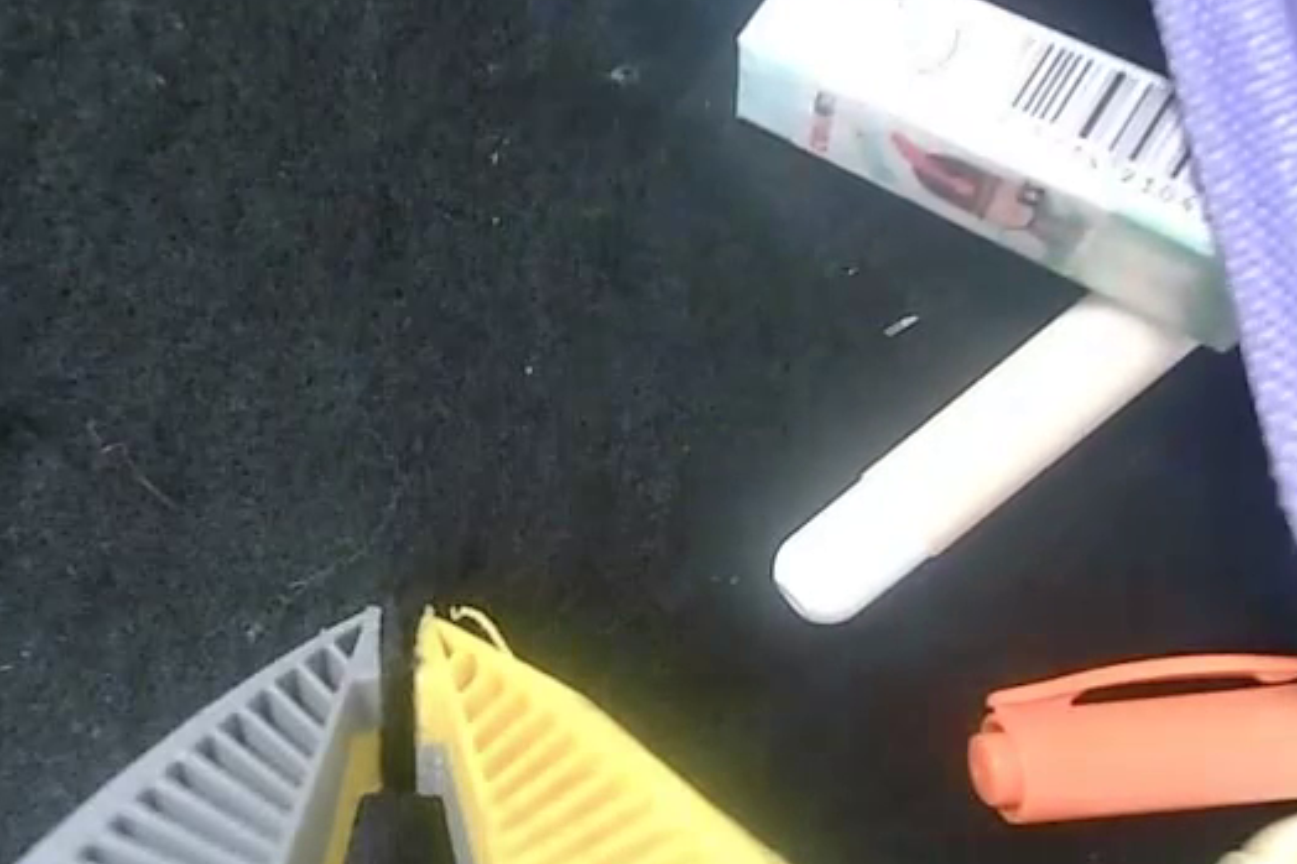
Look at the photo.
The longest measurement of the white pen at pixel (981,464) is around 57 mm.
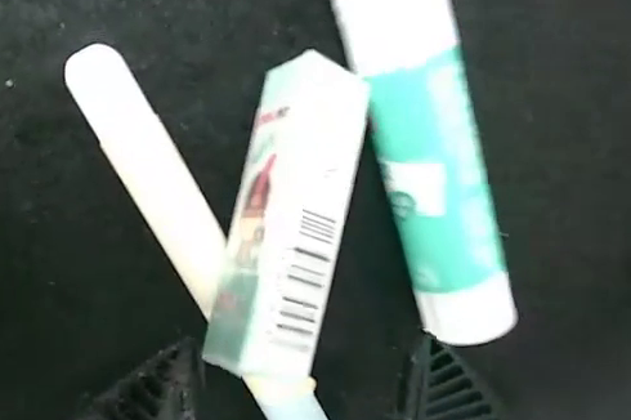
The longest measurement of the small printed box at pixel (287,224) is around 58 mm.
